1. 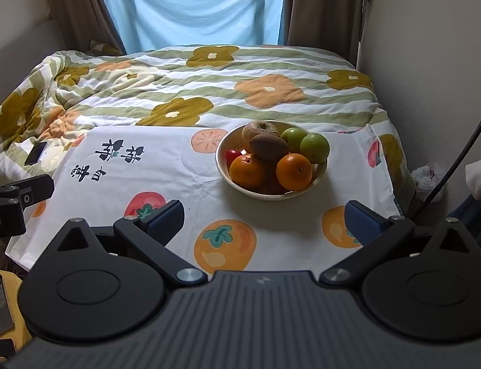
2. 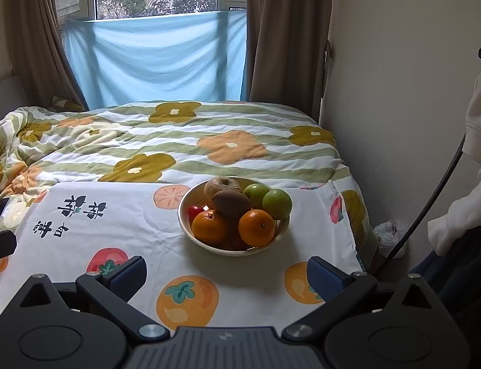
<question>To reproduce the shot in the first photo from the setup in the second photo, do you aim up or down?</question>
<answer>down</answer>
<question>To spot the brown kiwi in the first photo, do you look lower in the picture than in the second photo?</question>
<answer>no</answer>
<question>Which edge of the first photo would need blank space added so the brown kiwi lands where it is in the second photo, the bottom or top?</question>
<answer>top</answer>
